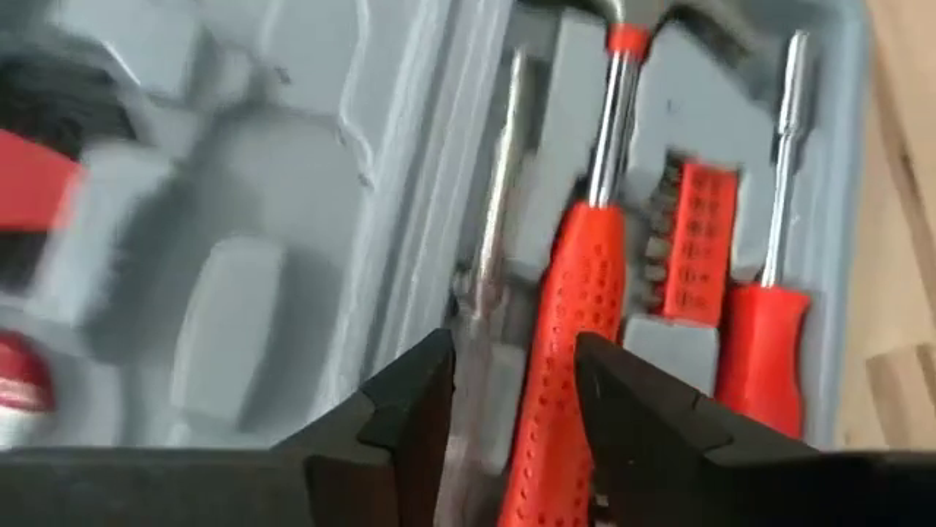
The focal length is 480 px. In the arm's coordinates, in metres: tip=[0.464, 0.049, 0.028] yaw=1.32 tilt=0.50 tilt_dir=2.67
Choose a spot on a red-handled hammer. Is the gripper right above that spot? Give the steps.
Red-handled hammer: pixel (585, 308)
Where the gripper would land: (503, 348)
Offset right in the image ≈ 0.021 m
Offset up in the image ≈ 0.011 m
Image right, in the arm's axes = (cos(yaw), sin(yaw)) = (cos(1.32), sin(1.32)) = (0.248, 0.969)
Image up, in the arm's axes = (-sin(yaw), cos(yaw)) = (-0.969, 0.248)
Move = offset right × image right + offset up × image up = 0.021 × (0.248, 0.969) + 0.011 × (-0.969, 0.248) = (-0.005, 0.023) m
New position = tip + move = (0.464, 0.049) + (-0.005, 0.023) = (0.459, 0.072) m
Distance to move = √((-0.005)² + 0.023²) = 0.024 m
Lined up (within 0.02 m)? 0.024 ≥ 0.02, so no
